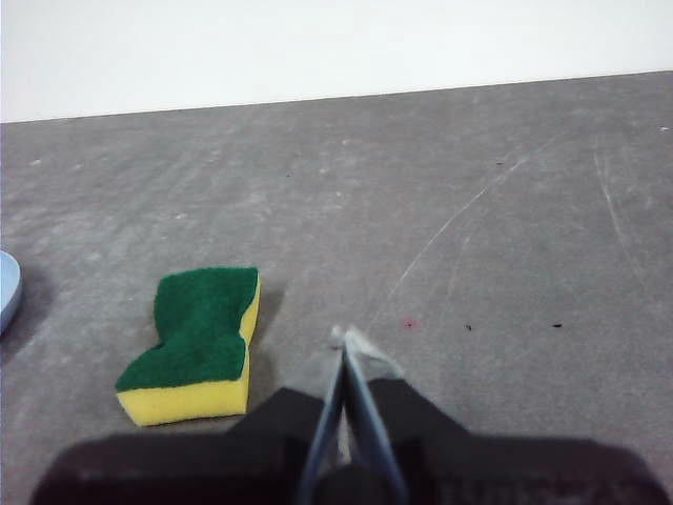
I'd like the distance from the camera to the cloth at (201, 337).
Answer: 27.4 centimetres
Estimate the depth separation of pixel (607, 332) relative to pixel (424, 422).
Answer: 20.4 centimetres
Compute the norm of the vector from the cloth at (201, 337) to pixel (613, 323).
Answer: 24.9 centimetres
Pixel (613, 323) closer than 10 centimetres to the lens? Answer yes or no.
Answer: no
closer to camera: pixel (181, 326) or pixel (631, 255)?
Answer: pixel (181, 326)
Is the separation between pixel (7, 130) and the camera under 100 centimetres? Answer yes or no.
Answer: yes
